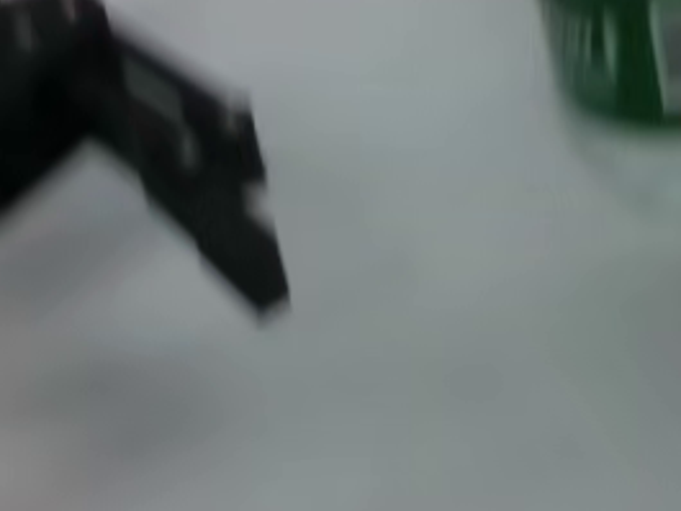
> Compute the norm of the vector from the spot at pixel 618,504 to the spot at pixel 409,419.
[A] 8.5 cm [B] 13.6 cm [C] 5.3 cm [D] 3.3 cm
C
> depth of the spot at pixel 618,504
[A] 52.6 cm [B] 32.2 cm
B
> Can you tell how far the spot at pixel 314,196 is from the camera?
[A] 5.4 cm [B] 10.5 cm [C] 20.6 cm [D] 40.2 cm
D
